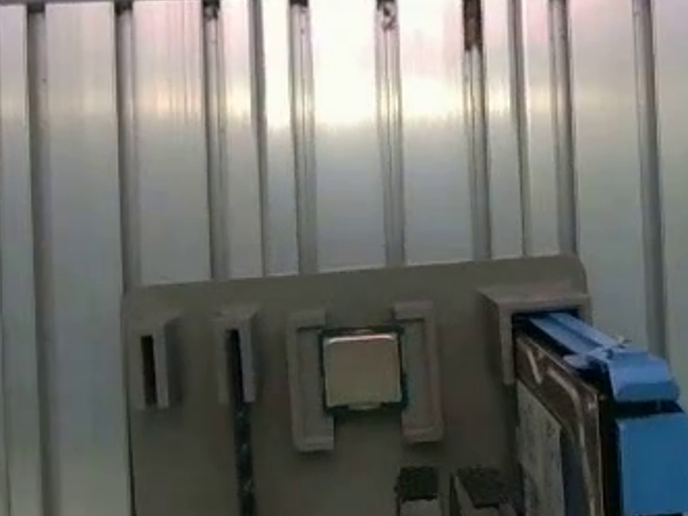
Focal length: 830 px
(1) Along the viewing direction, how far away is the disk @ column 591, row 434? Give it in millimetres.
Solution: ~228mm
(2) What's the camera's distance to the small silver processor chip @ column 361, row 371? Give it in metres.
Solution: ~0.354m
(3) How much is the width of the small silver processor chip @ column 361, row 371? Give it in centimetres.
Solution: ~3.3cm
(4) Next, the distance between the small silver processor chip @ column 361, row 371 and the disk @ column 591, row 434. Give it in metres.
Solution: ~0.144m
